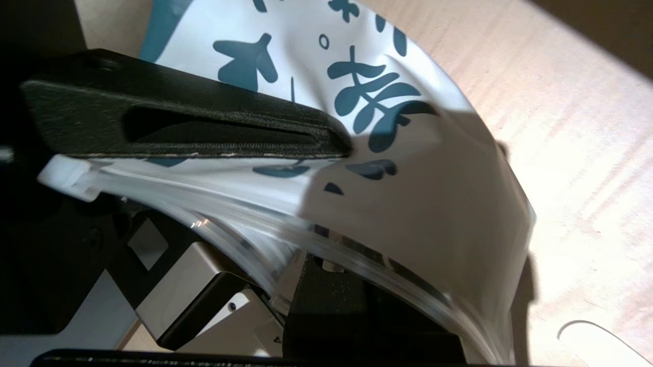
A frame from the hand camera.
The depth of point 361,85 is 98 mm.
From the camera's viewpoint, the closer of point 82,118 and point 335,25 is point 82,118.
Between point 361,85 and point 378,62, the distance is 11 mm.
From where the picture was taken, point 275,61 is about 93 mm away.
